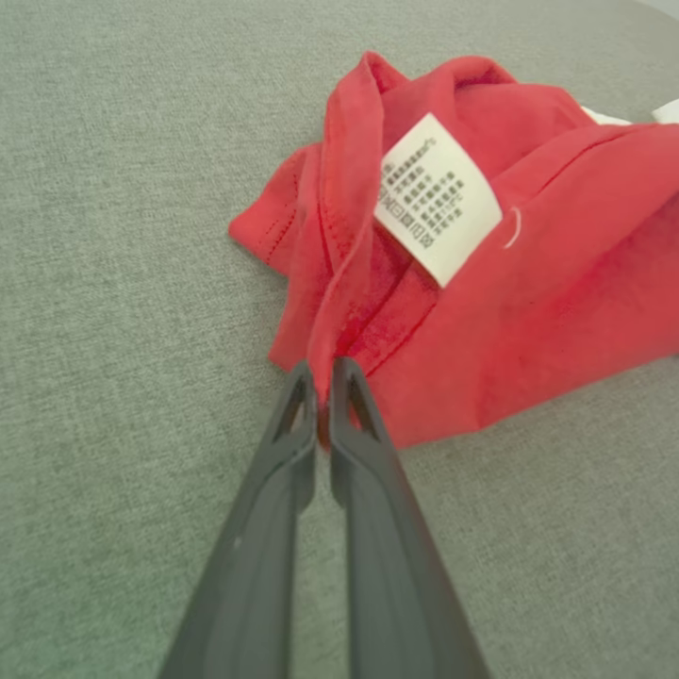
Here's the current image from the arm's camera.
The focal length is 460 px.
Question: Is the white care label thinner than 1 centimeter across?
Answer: No

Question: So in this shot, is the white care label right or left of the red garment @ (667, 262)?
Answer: left

